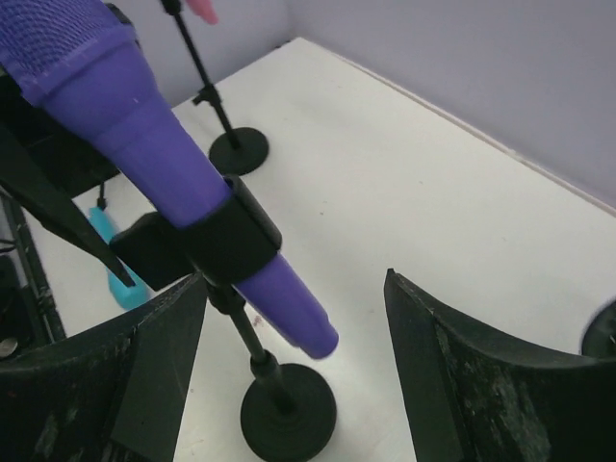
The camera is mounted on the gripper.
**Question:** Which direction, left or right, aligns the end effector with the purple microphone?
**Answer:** left

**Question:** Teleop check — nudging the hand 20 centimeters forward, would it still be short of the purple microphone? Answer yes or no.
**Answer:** no

